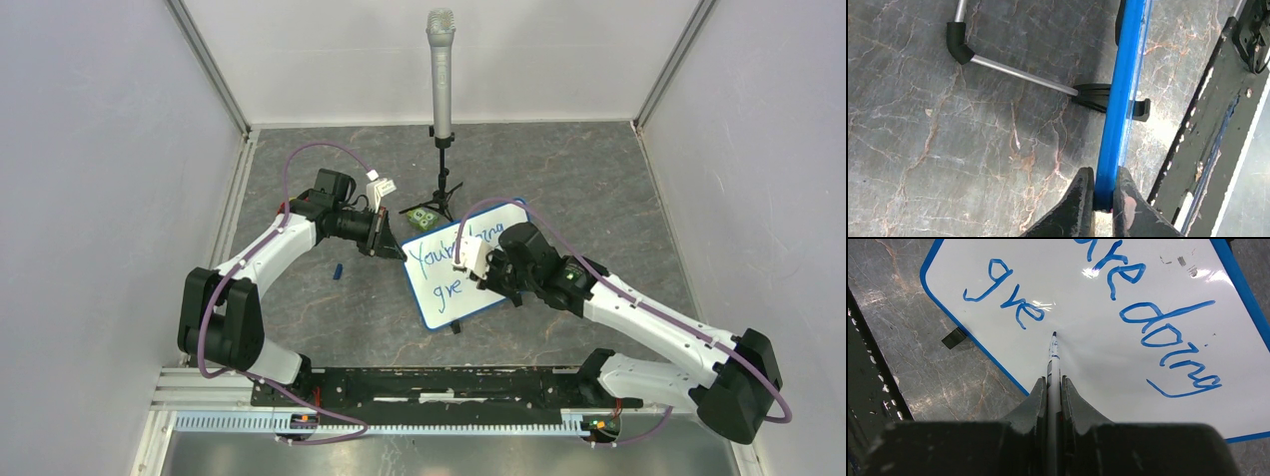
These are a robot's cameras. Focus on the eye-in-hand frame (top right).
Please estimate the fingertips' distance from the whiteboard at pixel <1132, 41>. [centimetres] 5.5 centimetres
